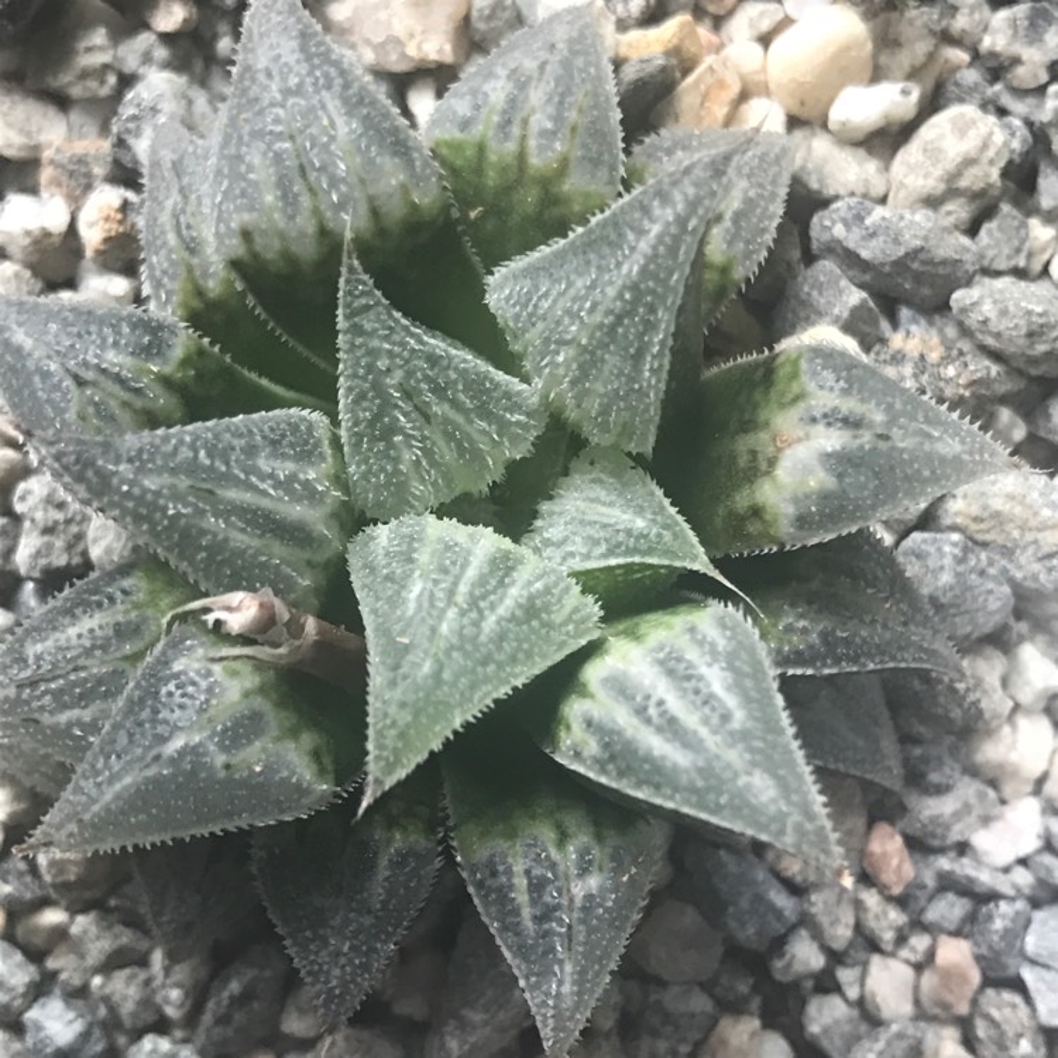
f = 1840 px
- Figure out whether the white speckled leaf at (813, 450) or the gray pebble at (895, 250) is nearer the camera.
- the white speckled leaf
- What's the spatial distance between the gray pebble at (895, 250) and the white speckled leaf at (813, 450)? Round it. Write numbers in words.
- three centimetres
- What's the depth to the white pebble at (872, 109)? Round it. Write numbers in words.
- fourteen centimetres
